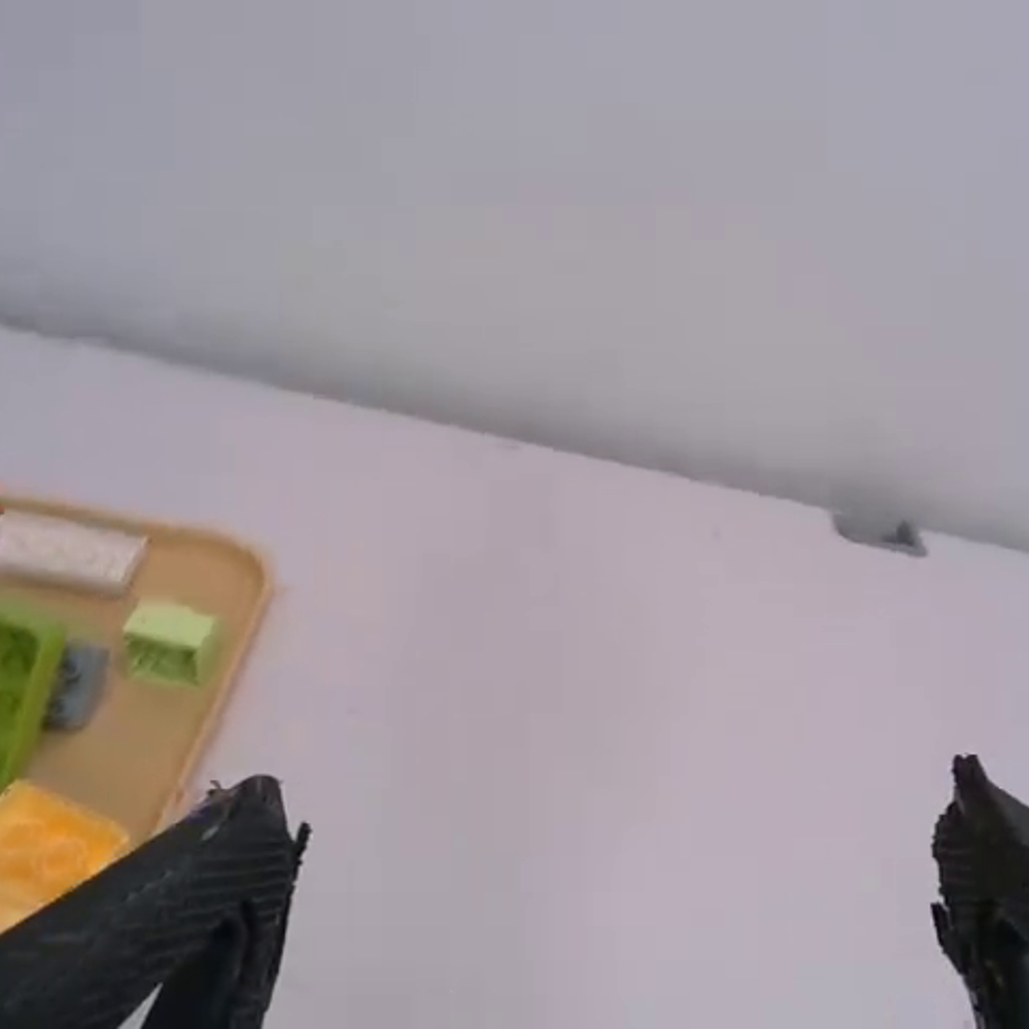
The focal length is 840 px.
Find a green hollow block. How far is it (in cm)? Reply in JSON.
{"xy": [170, 637], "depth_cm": 34.2}
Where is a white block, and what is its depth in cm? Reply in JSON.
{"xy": [41, 547], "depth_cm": 38.3}
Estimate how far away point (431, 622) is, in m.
0.424
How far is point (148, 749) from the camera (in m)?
0.333
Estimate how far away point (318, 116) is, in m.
0.458
